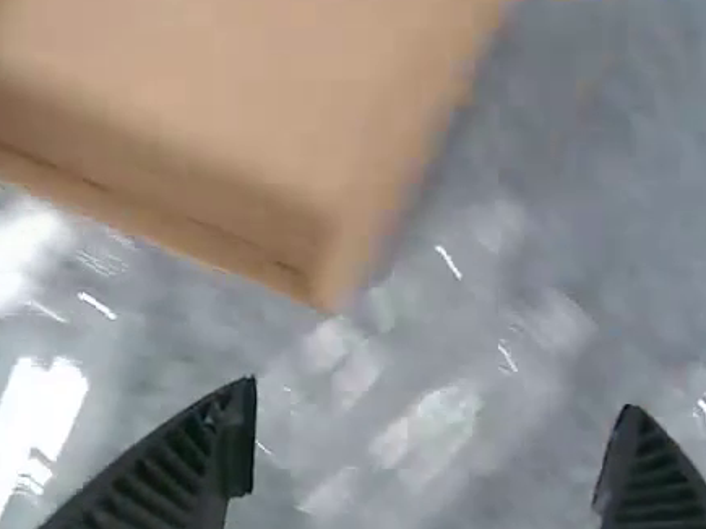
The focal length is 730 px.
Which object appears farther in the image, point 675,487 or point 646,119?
point 646,119

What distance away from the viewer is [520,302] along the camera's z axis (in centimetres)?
27.3

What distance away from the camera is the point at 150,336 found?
0.263 m

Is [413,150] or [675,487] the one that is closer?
[675,487]

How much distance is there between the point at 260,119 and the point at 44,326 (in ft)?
0.354

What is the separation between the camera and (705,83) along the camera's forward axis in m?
0.271

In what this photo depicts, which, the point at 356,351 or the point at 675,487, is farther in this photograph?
the point at 356,351

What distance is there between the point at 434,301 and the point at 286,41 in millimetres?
108

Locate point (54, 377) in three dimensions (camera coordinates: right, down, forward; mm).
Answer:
(-108, 41, 261)

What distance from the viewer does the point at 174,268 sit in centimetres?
26.1

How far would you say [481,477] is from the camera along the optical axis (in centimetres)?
28.0

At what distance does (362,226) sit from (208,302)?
0.204ft

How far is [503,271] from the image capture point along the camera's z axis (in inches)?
10.68

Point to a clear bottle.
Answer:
[447, 361]

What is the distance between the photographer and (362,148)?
10.63 inches

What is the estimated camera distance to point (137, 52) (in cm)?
26.1

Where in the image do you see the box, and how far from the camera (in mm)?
(205, 60), 264 mm

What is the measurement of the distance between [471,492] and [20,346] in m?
0.176

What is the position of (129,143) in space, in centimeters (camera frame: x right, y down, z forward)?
(-8.1, -4.4, 26.3)
